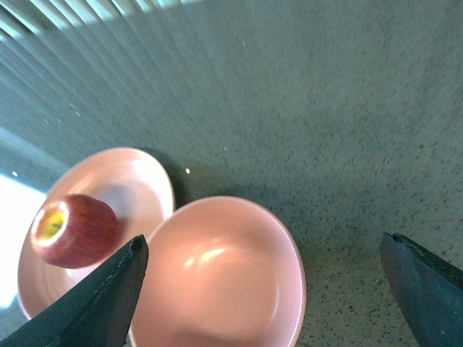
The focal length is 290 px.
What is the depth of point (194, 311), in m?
0.247
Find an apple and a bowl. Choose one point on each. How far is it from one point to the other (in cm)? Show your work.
Apple: pixel (76, 231), depth ≈ 26.5 cm
Bowl: pixel (293, 253), depth ≈ 19.2 cm
Gap across the image ≈ 18.5 cm
Depth gap = 26.5 − 19.2 = 7.3 cm
Straight-line distance = √(gap across the image² + depth gap²) = √(18.5² + 7.3²) = 19.9 cm
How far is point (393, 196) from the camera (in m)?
0.238
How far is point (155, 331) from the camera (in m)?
0.223
